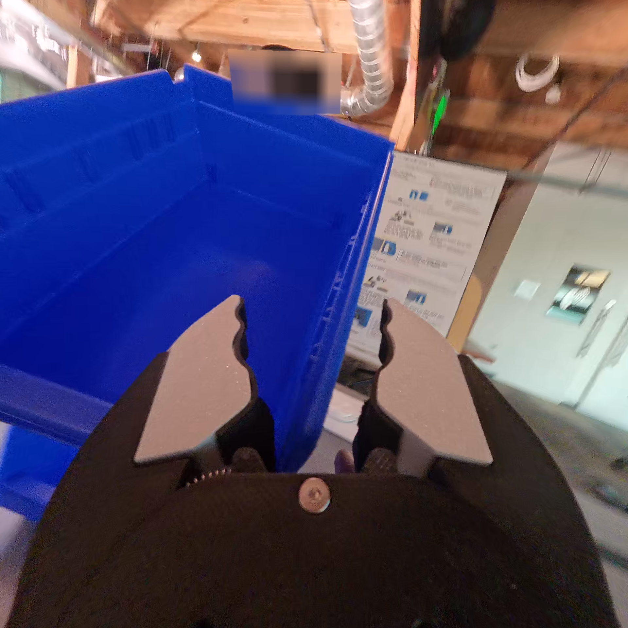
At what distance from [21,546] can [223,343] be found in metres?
0.33

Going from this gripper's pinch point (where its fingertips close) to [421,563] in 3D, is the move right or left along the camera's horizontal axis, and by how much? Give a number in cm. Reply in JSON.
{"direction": "right", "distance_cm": 1.9}

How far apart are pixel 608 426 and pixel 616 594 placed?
481.8 centimetres

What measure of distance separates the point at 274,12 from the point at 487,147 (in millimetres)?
3546

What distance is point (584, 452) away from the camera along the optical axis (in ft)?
8.18

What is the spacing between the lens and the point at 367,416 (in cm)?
7.8

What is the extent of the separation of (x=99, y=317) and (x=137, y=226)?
0.10 meters

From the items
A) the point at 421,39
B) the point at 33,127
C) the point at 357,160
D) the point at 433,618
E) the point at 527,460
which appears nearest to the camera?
the point at 433,618

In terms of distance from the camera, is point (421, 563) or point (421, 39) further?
point (421, 39)

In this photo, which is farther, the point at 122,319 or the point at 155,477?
the point at 122,319

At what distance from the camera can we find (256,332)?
0.21 m

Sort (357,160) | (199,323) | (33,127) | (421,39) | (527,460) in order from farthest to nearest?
(421,39) → (357,160) → (33,127) → (199,323) → (527,460)

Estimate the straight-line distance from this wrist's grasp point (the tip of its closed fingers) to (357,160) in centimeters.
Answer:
18.6

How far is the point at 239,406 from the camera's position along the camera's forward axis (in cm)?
7.1

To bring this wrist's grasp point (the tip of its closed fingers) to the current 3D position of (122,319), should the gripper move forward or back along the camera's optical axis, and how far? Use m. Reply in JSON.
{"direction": "forward", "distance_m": 0.049}

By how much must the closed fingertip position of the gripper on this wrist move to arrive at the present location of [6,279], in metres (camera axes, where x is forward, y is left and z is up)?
(0.017, 0.187, 0.013)

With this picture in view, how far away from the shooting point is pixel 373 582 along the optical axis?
40 millimetres

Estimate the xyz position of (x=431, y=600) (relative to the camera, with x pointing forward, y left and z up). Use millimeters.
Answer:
(39, -17, -42)

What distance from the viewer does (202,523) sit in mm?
46

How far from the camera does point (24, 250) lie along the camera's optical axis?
0.545 ft

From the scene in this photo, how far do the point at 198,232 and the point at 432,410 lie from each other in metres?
0.26

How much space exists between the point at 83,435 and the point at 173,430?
76 mm

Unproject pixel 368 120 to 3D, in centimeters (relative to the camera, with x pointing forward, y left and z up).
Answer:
(386.6, -79.9, 283.9)

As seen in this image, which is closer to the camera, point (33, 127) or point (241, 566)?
point (241, 566)

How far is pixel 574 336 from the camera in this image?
3803mm

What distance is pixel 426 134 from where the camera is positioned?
3474 millimetres

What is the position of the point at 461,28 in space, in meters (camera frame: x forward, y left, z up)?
(1.993, -1.115, 2.159)
